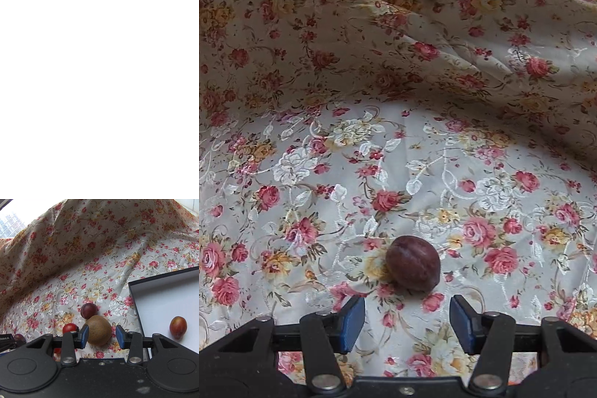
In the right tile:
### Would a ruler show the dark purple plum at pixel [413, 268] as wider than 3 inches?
no

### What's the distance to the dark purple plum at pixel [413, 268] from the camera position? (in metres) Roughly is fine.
About 0.18 metres.

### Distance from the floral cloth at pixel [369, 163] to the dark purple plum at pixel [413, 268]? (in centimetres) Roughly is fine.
About 11 centimetres.

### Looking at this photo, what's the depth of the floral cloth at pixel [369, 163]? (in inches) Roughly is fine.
9 inches or so.

